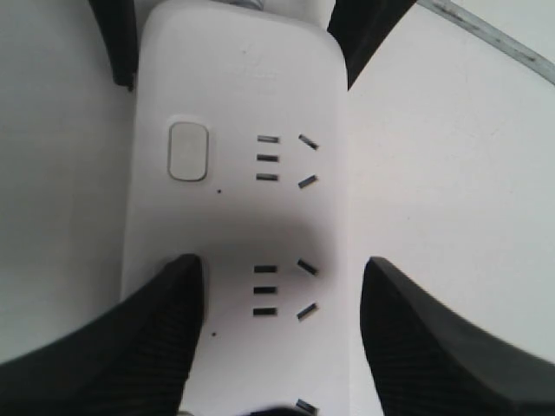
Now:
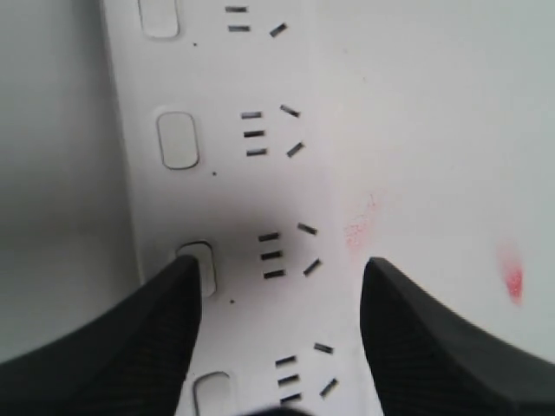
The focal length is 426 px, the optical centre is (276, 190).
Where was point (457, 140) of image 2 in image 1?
hidden
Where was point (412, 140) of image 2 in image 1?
hidden
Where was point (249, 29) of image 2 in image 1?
[275, 312]
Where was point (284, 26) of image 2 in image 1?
[314, 308]
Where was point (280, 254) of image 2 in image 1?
moved
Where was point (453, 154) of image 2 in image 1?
hidden
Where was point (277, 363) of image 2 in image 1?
out of view
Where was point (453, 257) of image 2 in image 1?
out of view
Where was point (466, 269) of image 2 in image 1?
out of view
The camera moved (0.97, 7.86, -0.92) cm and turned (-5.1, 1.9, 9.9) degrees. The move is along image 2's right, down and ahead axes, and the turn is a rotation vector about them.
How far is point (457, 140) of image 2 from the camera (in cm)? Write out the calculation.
Same point in image 1: hidden, so can't triangulate
Estimated depth ≈ 21.5 cm
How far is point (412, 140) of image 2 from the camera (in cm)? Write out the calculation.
Same point in image 1: hidden, so can't triangulate
Estimated depth ≈ 20.5 cm
